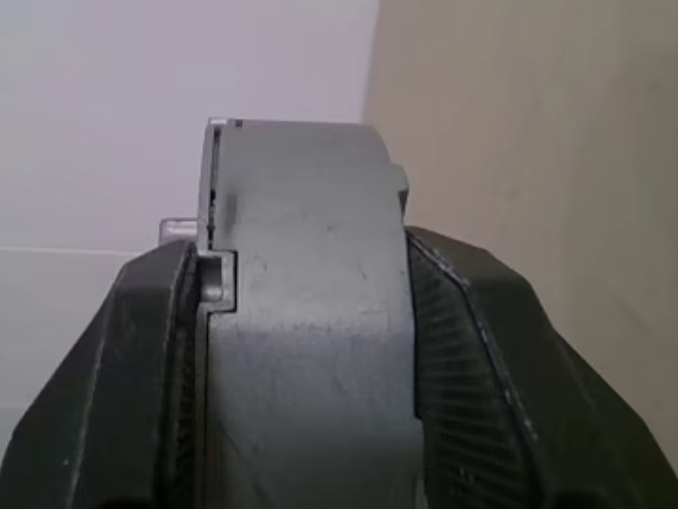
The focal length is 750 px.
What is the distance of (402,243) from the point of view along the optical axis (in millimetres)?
93

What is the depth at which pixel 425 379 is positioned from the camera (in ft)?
0.282

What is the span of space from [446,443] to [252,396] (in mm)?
21

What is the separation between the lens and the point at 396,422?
0.278 feet

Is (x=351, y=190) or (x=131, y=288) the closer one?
(x=131, y=288)

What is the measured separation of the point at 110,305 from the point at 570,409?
4.3 centimetres

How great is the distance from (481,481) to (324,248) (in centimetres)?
3.2

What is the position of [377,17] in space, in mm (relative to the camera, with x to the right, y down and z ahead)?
(35, -216, 681)

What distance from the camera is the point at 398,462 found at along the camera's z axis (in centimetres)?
8.5

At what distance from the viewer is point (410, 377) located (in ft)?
0.281

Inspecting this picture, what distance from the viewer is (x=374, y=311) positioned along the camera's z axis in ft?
0.285

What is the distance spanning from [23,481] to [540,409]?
0.044 meters

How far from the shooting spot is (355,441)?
8.4cm

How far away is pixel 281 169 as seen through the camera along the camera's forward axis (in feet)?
0.327

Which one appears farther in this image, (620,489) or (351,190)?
(351,190)

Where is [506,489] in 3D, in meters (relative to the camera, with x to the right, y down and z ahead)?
(0.014, 0.020, 0.067)

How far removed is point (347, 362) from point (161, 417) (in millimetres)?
26

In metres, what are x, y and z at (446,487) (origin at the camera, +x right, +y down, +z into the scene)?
(0.010, 0.023, 0.079)

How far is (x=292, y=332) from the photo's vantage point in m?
0.084
